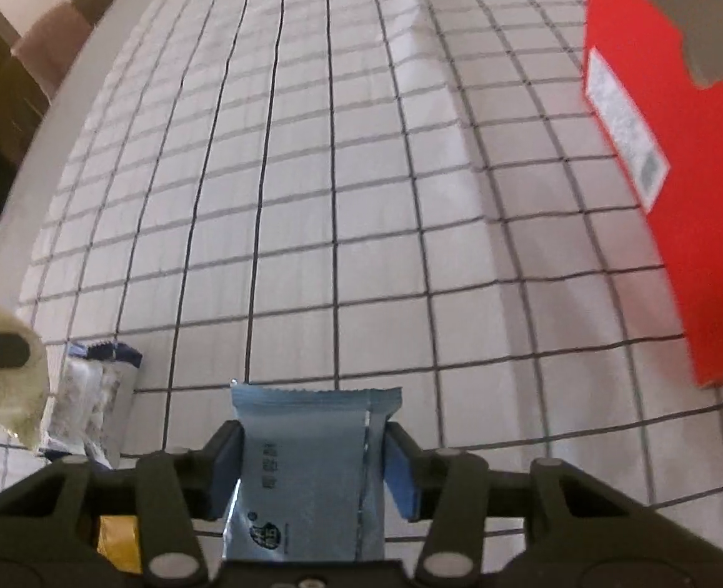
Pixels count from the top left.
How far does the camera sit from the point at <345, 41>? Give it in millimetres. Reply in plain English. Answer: Measured from the camera, the point at <345, 41> is 347 mm away.
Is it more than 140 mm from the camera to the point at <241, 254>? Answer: Yep
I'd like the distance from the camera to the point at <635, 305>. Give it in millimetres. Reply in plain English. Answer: Measured from the camera, the point at <635, 305> is 200 mm away.
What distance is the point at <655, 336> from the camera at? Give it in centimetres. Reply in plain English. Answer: The distance between the lens and the point at <655, 336> is 19.0 cm.
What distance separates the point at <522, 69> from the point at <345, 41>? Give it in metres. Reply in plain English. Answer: The real-world distance between the point at <522, 69> and the point at <345, 41> is approximately 0.146 m.
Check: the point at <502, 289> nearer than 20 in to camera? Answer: Yep
